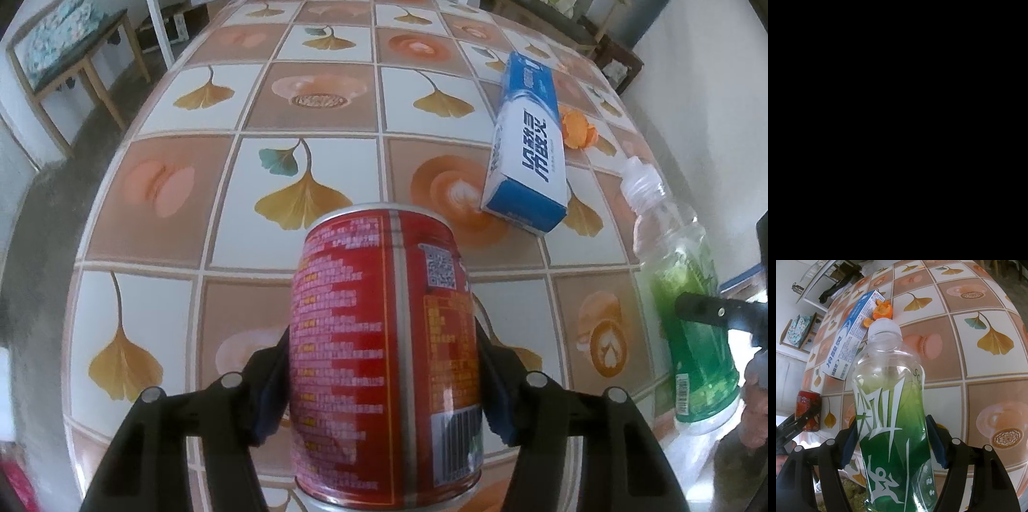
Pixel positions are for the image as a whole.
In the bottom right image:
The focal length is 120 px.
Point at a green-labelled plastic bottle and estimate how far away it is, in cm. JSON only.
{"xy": [889, 412], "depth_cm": 9.0}
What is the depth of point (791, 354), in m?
1.188
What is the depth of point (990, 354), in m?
0.095
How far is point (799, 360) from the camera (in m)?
1.364
